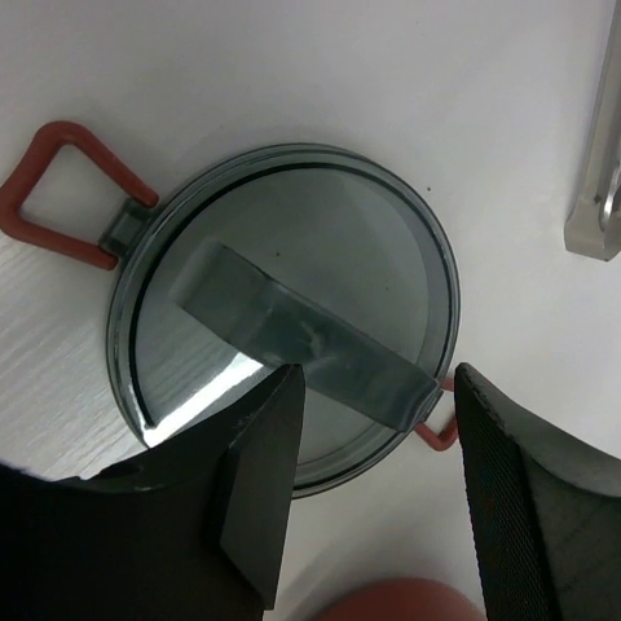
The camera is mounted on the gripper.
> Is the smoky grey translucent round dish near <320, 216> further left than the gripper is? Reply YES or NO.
YES
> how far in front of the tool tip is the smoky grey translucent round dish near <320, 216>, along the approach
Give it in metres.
0.073 metres
